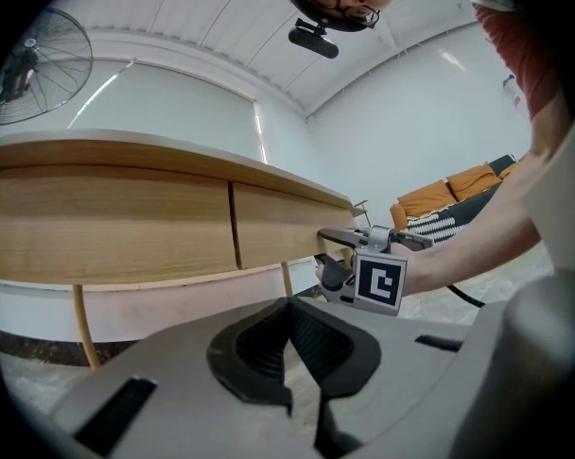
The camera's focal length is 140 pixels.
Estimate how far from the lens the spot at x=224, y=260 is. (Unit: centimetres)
14.5 centimetres.

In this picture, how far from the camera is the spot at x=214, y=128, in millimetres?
1064 millimetres.

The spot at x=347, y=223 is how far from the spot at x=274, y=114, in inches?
73.2 inches.

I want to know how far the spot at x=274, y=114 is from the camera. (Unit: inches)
59.9 inches.

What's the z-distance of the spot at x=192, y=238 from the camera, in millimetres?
128 millimetres.

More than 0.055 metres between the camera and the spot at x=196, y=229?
Yes.

